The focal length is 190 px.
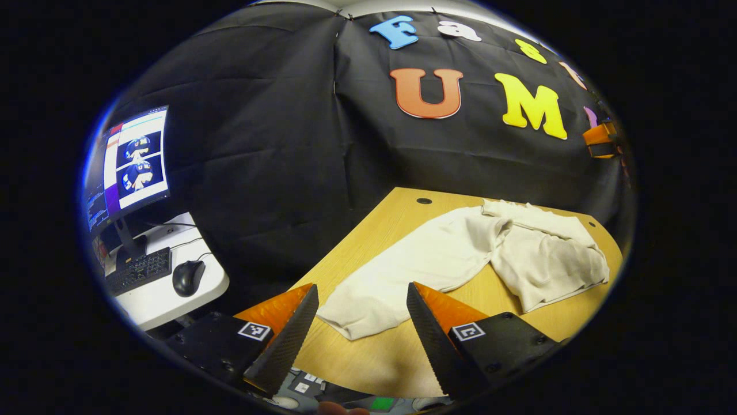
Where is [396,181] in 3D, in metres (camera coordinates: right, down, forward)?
(0.120, -0.138, 0.750)

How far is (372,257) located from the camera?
0.322 meters

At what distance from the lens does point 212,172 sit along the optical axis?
0.451 metres

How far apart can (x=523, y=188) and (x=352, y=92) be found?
34.21 inches

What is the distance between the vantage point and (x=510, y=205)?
466 millimetres

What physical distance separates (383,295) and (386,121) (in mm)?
696

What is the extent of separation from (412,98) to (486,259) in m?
0.704

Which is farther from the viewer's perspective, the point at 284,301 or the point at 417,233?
the point at 417,233

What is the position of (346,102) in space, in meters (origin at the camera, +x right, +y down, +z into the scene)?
(-0.093, -0.535, 0.671)

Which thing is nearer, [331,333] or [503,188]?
[331,333]

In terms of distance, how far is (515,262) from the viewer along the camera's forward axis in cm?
23.4

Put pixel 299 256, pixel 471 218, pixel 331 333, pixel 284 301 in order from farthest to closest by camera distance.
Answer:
pixel 299 256, pixel 471 218, pixel 331 333, pixel 284 301

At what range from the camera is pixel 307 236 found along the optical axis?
0.753m

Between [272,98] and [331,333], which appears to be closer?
[331,333]

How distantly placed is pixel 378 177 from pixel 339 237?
0.365m

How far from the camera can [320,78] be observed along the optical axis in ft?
1.929

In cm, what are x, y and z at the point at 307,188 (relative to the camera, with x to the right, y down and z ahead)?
(-24.2, -9.9, 70.4)

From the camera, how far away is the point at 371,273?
0.889 feet

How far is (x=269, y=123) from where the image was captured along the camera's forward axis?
540mm

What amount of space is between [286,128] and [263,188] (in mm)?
272

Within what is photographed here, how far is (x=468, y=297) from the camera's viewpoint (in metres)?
0.210

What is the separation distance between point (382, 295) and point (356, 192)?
2.118 feet

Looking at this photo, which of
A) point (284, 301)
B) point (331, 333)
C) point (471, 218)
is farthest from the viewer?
point (471, 218)
